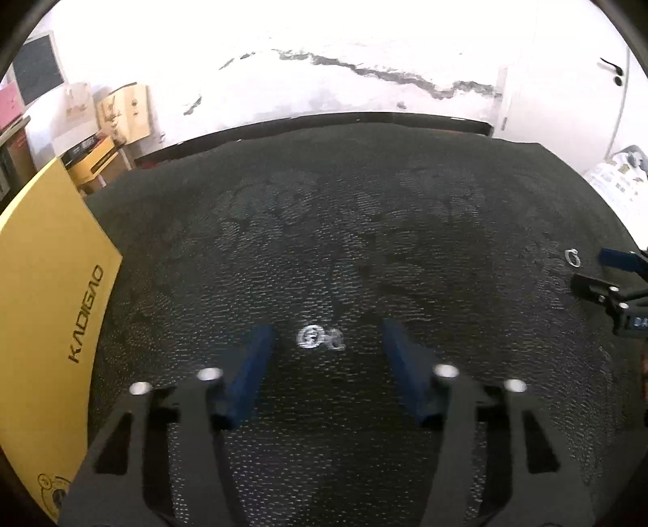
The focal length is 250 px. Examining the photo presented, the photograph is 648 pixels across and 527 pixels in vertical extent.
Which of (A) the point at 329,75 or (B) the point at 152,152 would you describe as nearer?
(A) the point at 329,75

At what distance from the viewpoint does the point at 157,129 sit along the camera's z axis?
3.553 feet

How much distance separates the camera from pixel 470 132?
1.396 metres

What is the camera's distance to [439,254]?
15.5 centimetres

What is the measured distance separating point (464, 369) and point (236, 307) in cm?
13.2

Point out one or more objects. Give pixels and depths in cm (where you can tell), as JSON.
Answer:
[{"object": "yellow box", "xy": [48, 292]}, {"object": "small silver charm", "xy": [320, 338], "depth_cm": 12.4}, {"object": "black dotted mat", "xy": [348, 227], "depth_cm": 17.3}]

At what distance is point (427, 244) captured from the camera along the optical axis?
0.161m

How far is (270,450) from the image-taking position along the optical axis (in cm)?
8.8

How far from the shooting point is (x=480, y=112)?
1273 mm

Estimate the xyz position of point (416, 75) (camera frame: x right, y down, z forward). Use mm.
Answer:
(549, -1124, 1099)

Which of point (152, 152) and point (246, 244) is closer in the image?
point (246, 244)

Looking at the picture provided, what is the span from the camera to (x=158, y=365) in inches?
4.38

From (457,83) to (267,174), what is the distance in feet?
5.523

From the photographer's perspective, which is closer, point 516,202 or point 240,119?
point 516,202

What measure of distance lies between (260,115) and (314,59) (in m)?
0.444

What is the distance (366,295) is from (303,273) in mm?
40

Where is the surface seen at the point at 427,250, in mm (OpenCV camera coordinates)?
(70, -8, 158)

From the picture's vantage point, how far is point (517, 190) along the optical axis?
0.208 metres
